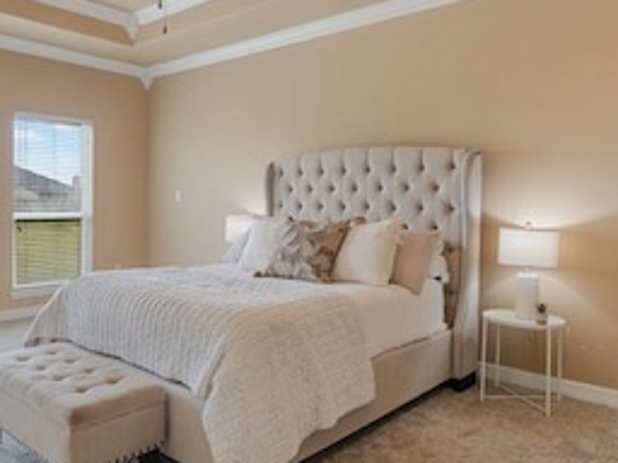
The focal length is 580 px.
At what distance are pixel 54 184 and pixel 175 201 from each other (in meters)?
1.32

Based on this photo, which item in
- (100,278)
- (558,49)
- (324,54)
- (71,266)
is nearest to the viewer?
(100,278)

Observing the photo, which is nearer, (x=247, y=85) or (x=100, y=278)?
(x=100, y=278)

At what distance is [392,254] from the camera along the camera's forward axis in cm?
380

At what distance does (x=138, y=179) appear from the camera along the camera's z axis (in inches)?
261

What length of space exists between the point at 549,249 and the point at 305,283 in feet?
4.74

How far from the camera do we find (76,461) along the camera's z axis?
7.21 ft

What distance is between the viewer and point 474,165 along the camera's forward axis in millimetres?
4189

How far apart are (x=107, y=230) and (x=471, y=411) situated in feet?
14.2

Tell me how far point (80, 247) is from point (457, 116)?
416 centimetres

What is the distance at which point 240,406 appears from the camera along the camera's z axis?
2365 mm

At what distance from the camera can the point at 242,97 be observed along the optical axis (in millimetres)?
5706

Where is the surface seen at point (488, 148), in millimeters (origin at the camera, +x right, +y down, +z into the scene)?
(1211, -592, 4286)

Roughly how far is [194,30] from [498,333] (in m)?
3.56

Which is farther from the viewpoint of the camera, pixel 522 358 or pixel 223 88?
pixel 223 88

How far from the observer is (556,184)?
158 inches

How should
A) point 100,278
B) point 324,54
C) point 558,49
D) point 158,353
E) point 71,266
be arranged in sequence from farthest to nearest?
point 71,266
point 324,54
point 558,49
point 100,278
point 158,353

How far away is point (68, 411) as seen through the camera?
218cm

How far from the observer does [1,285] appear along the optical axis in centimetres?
539

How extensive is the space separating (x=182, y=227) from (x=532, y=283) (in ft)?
12.3

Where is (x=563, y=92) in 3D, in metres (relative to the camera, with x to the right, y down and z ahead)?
(1.59, -0.90, 3.99)

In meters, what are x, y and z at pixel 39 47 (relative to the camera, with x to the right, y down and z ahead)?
(-2.72, -1.85, 5.43)

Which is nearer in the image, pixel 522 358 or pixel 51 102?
pixel 522 358
